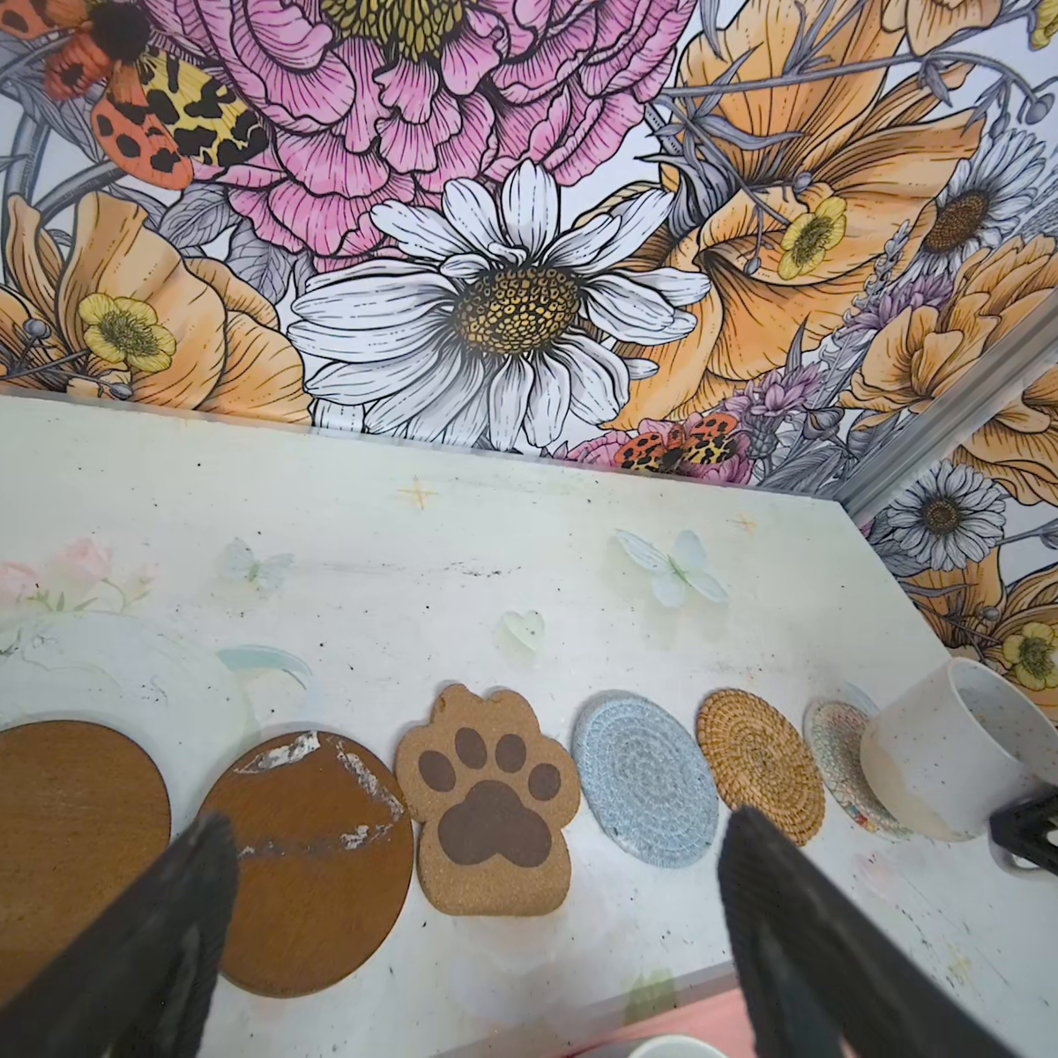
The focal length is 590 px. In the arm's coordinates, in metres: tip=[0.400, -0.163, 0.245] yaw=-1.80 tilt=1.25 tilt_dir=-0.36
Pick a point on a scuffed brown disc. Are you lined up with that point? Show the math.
Scuffed brown disc: pixel (316, 850)
Going straight down, the gripper lands at: (283, 1015)
Gap right in the image ~ 0.001 m
Gap up in the image ~ 0.060 m
Image right, in the arm's axes = (cos(yaw), sin(yaw)) = (cos(-1.80), sin(-1.80)) = (-0.227, -0.974)
Image up, in the arm's axes = (-sin(yaw), cos(yaw)) = (0.974, -0.227)
Move = gap right * image right + gap up * image up = 0.001 * (-0.227, -0.974) + 0.060 * (0.974, -0.227) = (0.058, -0.015) m
Goal = tip + move = (0.400, -0.163) + (0.058, -0.015) = (0.458, -0.178) m
Length of the move = sqrt(0.058**2 + (-0.015)**2) = 0.060 m
Lined up (within 0.02 m)? 0.060 >= 0.02, so no
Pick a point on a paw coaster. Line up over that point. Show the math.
Paw coaster: pixel (485, 814)
Going straight down, the gripper lands at: (283, 1015)
Gap right in the image ~ 0.093 m
Gap up in the image ~ 0.089 m
Image right, in the arm's axes = (cos(yaw), sin(yaw)) = (cos(-1.80), sin(-1.80)) = (-0.227, -0.974)
Image up, in the arm's axes = (-sin(yaw), cos(yaw)) = (0.974, -0.227)
Move = gap right * image right + gap up * image up = 0.093 * (-0.227, -0.974) + 0.089 * (0.974, -0.227) = (0.066, -0.111) m
Goal = tip + move = (0.400, -0.163) + (0.066, -0.111) = (0.466, -0.274) m
Length of the move = sqrt(0.066**2 + (-0.111)**2) = 0.129 m
Lined up to begin with (within 0.02 m)? 0.129 >= 0.02, so no
